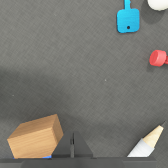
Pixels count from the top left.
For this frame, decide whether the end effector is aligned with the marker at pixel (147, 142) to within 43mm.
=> No.
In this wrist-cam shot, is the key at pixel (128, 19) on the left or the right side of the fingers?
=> Right.
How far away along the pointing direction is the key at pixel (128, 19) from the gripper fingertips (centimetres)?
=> 3.1cm.
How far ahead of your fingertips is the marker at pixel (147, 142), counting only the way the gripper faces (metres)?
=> 0.017m.
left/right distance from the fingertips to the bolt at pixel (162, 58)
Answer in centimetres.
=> Right: 10.6cm.
